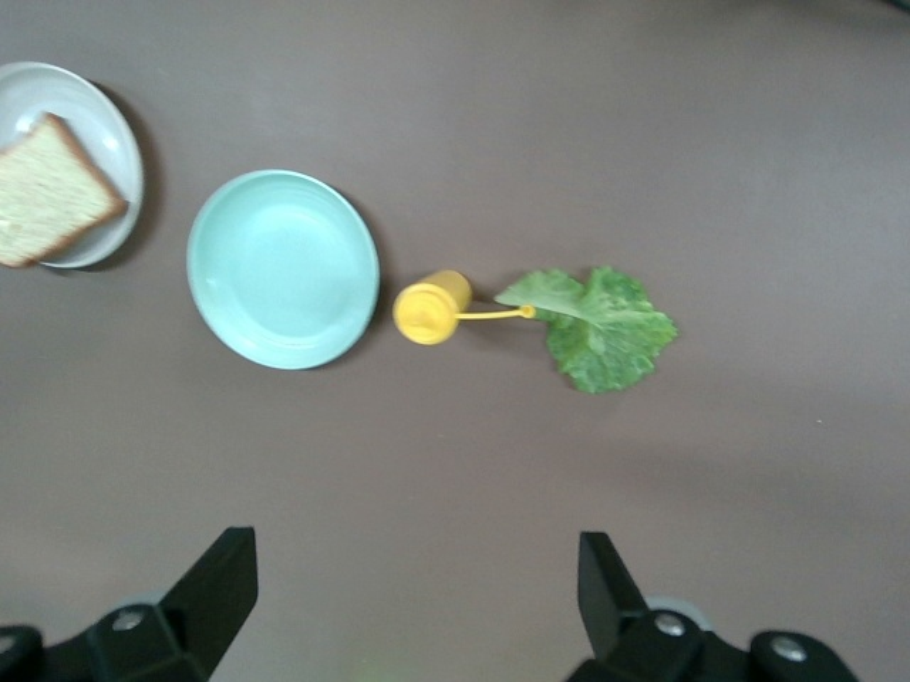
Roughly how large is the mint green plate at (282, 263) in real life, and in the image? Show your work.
True span ≈ 20.0 cm
Edge pixels: (283, 171), (283, 368)
Apparent span = 368 − 171 = 197 px
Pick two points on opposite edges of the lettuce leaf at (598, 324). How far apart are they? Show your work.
True span ≈ 14.0 cm
Edge pixels: (549, 270), (644, 375)
Apparent span = √((644 − 549)² + (375 − 270)²) = 142 px
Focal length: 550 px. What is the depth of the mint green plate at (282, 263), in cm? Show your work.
Depth = focal length × true span / apparent span = 550 × 20.0 / 197 = 55.8 cm
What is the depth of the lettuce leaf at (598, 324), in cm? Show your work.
Depth = focal length × true span / apparent span = 550 × 14.0 / 142 = 54.2 cm
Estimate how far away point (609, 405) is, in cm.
56.1
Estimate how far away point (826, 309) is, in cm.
51.5
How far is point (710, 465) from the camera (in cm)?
56.1
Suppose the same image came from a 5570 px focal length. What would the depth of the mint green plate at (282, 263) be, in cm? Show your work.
Depth = focal length × true span / apparent span = 5570 × 20.0 / 197 = 565.5 cm
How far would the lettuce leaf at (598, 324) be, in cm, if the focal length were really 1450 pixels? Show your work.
Depth = focal length × true span / apparent span = 1450 × 14.0 / 142 = 143.0 cm
